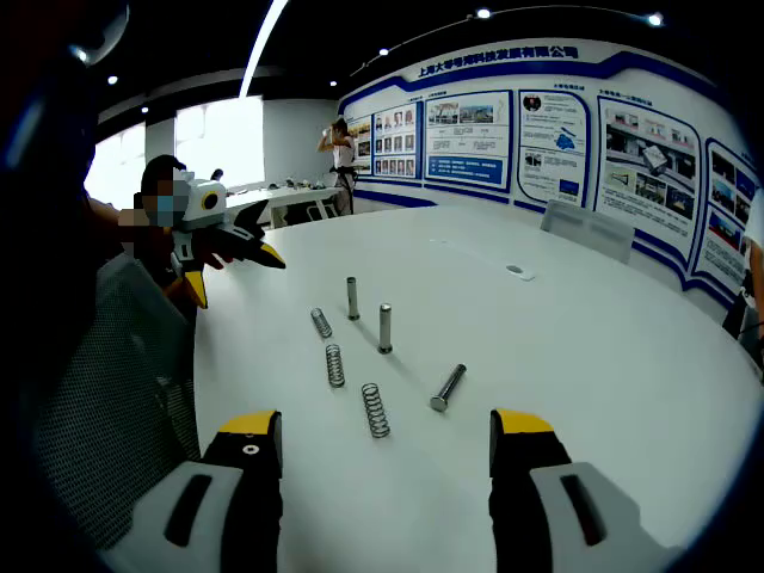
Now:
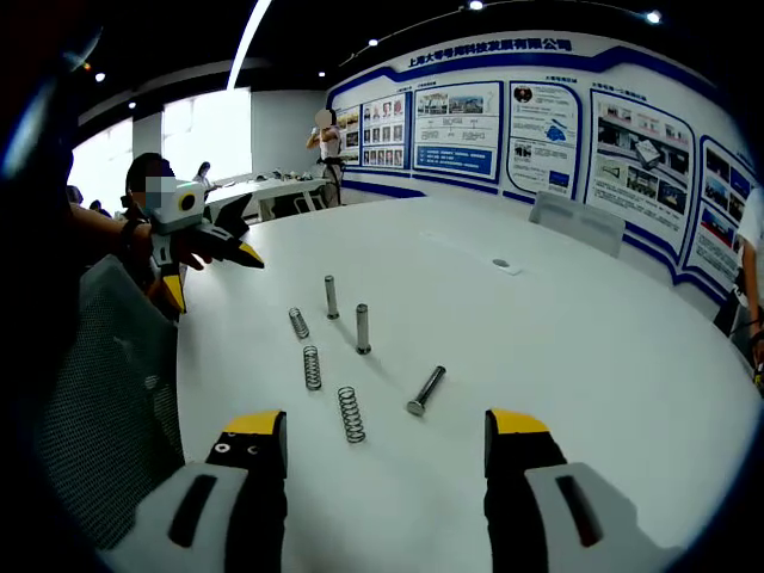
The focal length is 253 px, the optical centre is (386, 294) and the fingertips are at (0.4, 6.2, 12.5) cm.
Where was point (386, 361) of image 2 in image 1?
[407, 359]
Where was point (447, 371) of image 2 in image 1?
[466, 369]
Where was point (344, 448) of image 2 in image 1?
[367, 444]
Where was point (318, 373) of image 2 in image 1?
[341, 370]
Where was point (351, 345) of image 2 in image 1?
[372, 345]
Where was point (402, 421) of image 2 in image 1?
[425, 417]
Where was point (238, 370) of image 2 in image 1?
[258, 368]
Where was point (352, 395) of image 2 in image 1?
[376, 392]
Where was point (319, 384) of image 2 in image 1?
[342, 382]
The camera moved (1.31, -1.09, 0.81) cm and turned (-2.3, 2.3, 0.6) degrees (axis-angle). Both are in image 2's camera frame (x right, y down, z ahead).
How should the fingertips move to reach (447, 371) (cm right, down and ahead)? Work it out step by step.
Same point in image 1: (466, 369)
Lens distortion: too large to triangulate
Estimated depth ≈ 25.5 cm
Right of the camera ≈ 6.4 cm
Down from the camera ≈ 8.2 cm
From the fingertips = (right, down, depth) − fingertips = (6.4, 8.2, 25.5) − (0.4, 6.2, 12.5) = (6.0, 2.0, 13.0) cm
If I closed now, would that point be between the fingertips? no
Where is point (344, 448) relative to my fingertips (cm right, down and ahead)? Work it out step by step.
Same point in image 1: (367, 444)
Lens distortion: too large to triangulate
Estimated depth ≈ 17.8 cm
Right of the camera ≈ -3.5 cm
Down from the camera ≈ 12.7 cm
From the fingertips = (right, down, depth) − fingertips = (-3.5, 12.7, 17.8) − (0.4, 6.2, 12.5) = (-3.9, 6.5, 5.3) cm
If I closed now, would that point be between the fingertips? no
